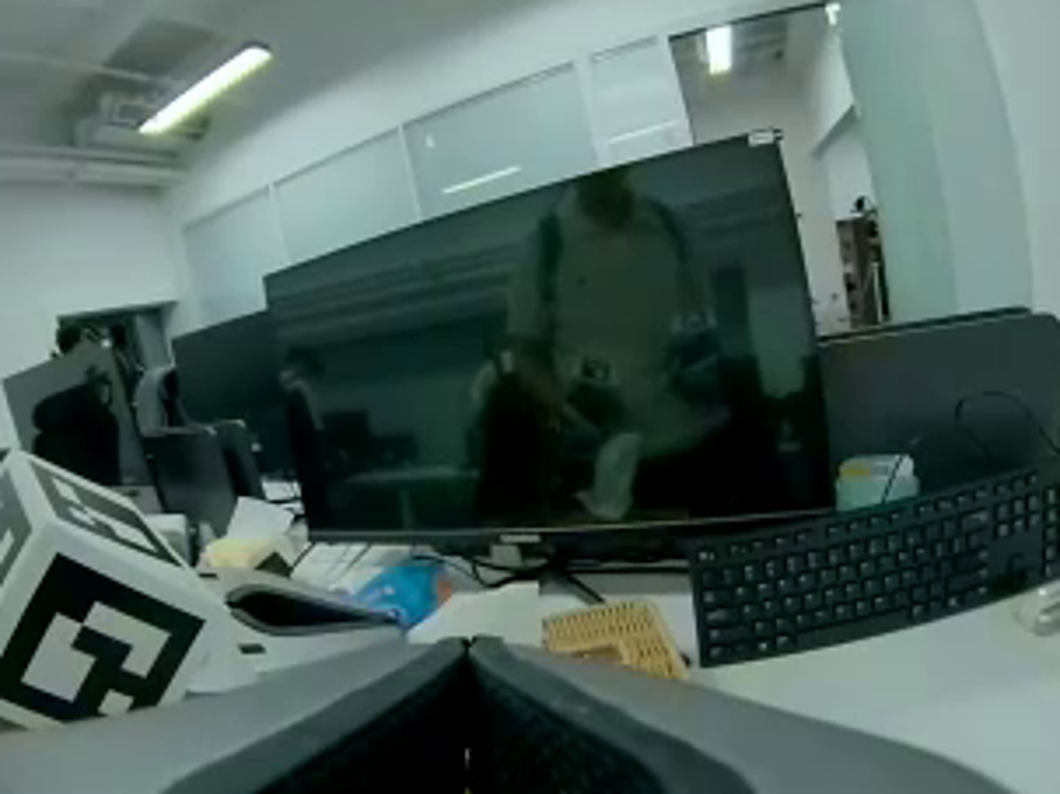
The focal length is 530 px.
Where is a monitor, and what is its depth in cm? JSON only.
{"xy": [585, 362], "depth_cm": 50.2}
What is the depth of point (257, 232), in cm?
369.5
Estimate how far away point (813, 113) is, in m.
2.566
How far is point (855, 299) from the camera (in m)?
2.727
